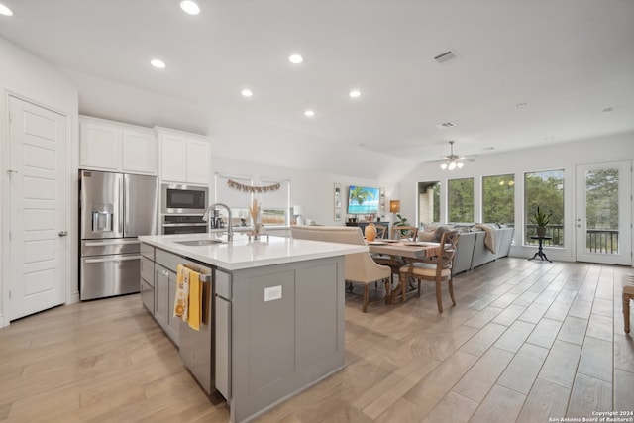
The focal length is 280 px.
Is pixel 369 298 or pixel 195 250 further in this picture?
pixel 369 298

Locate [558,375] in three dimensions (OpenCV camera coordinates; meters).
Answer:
(1.73, 1.18, 2.04)

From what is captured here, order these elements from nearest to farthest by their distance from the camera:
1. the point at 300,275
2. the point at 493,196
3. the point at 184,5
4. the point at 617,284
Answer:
the point at 300,275 → the point at 184,5 → the point at 617,284 → the point at 493,196

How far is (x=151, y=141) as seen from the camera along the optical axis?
171 inches

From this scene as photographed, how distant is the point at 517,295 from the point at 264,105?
15.2 feet

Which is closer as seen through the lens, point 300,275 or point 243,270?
point 243,270

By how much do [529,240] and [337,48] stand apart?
7.47 metres

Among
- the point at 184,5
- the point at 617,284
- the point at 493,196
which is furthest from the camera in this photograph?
the point at 493,196

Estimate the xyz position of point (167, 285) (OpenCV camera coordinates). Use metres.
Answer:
(-1.28, 0.64, 2.43)

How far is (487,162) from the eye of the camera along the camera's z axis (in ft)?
26.3

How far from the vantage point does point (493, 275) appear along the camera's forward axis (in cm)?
520

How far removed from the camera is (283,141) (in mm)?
6039

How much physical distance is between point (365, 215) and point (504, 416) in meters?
7.48

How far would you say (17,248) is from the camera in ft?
9.87

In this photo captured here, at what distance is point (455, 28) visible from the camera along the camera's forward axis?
2506 mm

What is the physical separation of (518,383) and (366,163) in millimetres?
6733

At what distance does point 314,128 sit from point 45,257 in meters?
4.46

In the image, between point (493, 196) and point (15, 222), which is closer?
point (15, 222)

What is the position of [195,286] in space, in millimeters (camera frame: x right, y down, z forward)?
(-743, 461, 1737)

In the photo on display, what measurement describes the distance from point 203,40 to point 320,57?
1.16m

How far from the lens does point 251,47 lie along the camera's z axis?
9.29 ft

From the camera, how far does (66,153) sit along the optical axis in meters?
3.53

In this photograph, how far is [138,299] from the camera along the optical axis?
12.6 ft
